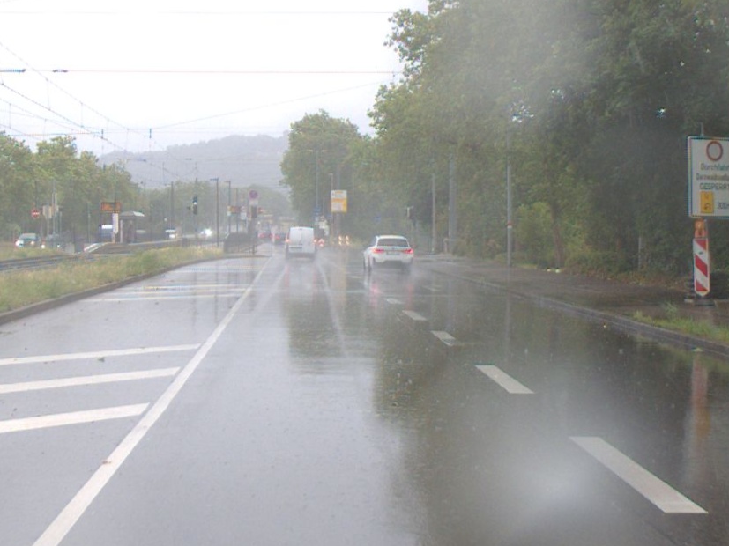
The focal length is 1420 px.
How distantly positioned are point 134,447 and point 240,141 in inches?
345

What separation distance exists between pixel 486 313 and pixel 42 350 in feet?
19.4

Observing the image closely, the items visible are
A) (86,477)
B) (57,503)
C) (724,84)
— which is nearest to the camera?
(57,503)

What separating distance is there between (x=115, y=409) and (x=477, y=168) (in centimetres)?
776

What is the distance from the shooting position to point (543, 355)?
18.6 metres

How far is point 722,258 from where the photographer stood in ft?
113

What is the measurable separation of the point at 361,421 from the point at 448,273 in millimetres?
2166

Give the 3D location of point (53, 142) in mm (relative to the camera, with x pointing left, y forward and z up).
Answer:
(4186, 19025, 1672)

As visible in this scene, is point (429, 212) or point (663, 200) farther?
point (663, 200)

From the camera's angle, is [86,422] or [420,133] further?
[420,133]

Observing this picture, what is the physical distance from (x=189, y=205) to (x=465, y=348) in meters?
4.02

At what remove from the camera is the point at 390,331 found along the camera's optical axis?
1859 cm

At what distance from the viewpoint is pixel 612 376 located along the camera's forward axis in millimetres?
18501

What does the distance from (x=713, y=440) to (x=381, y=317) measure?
1332 cm

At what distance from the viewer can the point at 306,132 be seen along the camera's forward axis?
1860 cm

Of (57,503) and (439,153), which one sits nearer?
(57,503)

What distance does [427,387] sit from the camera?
1866cm

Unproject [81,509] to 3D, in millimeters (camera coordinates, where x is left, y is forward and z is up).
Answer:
(1576, 7941, -1257)

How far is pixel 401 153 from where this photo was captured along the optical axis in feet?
61.2

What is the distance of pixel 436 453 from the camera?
60.9 ft

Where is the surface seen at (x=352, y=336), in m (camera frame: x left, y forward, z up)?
(0.16, 18.77, -0.80)

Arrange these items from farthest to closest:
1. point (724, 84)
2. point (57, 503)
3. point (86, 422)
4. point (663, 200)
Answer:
point (663, 200)
point (724, 84)
point (86, 422)
point (57, 503)

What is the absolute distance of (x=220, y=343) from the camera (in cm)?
1869
